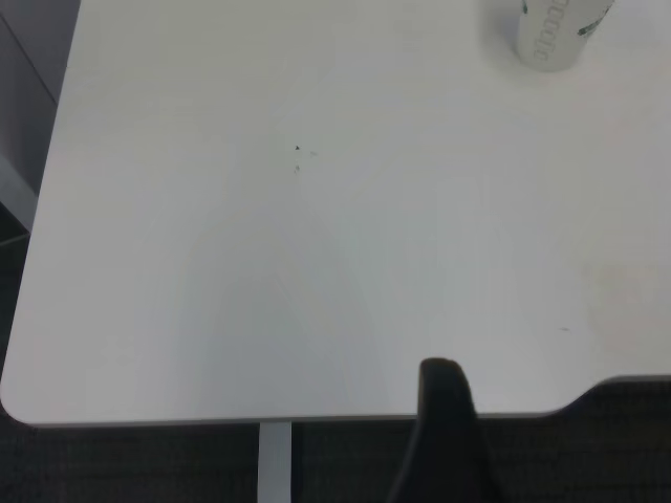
Question: what depth is point (182,446) at
Answer: 56.5 in.

Question: Depth to point (72,70), please.
Answer: 24.5 in.

Question: Quick one: depth of point (628,368)?
Answer: 19.3 in.

Question: Give me the depth of point (621,29).
Answer: 24.9 in.

